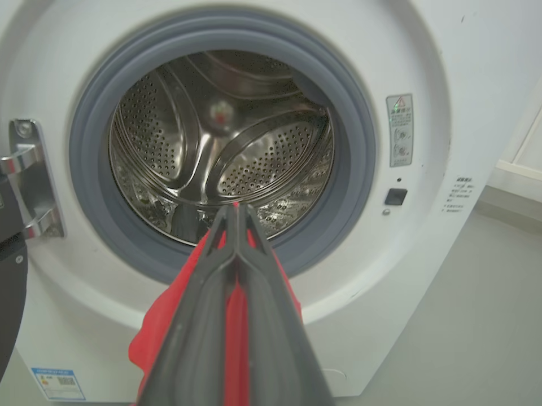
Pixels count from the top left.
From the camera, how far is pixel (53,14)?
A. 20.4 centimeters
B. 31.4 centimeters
A. 20.4 centimeters
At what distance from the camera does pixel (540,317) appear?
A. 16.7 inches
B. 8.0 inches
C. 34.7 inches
C. 34.7 inches
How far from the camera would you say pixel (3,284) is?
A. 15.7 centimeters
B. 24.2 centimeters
B. 24.2 centimeters
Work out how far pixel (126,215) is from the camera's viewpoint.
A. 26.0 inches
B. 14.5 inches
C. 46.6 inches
B. 14.5 inches
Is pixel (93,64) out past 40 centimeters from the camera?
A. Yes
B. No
B. No
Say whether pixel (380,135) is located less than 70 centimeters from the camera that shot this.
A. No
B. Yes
B. Yes
